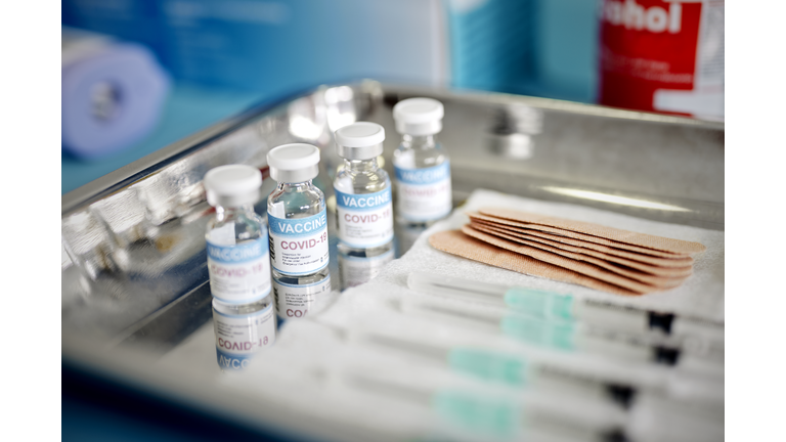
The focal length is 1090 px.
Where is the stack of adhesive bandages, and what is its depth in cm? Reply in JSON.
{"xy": [572, 251], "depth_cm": 30.8}
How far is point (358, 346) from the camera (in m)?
0.277
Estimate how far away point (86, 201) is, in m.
0.310
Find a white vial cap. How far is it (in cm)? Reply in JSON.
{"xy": [232, 185], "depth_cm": 28.1}
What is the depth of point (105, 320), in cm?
29.6
